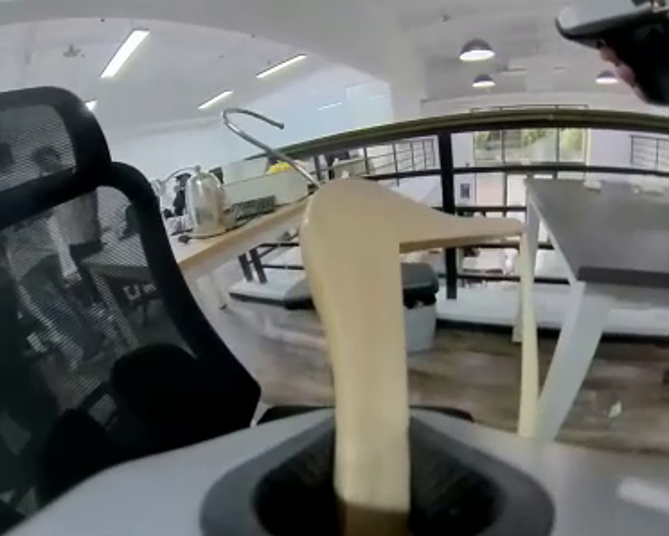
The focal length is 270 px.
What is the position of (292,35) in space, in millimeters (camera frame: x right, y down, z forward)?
(-498, -2421, 2342)

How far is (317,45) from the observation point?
2721 mm

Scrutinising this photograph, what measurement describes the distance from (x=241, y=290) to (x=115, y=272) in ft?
5.908

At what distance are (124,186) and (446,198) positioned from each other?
1.172m

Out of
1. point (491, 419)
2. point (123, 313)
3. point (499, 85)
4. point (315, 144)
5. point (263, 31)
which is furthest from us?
point (499, 85)

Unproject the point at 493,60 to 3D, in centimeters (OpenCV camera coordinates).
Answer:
(362.0, -501.2, 485.8)

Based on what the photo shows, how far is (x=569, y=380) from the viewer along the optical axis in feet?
1.137

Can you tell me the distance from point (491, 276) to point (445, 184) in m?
0.511

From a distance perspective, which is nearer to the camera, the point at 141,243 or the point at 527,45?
the point at 141,243

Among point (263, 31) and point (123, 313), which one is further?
point (263, 31)

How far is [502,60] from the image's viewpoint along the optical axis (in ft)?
15.646

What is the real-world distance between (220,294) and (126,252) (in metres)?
1.808

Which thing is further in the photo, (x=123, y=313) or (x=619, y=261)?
(x=123, y=313)

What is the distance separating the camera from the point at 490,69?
511.8cm

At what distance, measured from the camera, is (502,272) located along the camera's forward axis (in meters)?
1.216

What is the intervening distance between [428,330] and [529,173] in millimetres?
851

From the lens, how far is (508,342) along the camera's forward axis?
43.92 inches

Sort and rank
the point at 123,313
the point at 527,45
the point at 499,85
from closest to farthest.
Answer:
the point at 123,313 → the point at 527,45 → the point at 499,85

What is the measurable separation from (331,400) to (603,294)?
106.2 centimetres

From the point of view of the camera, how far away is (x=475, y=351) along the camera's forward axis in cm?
112.8

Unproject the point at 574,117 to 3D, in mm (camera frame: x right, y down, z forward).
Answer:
(893, -589, 722)

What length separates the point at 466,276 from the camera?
4.199 feet

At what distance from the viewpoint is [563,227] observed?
393 millimetres
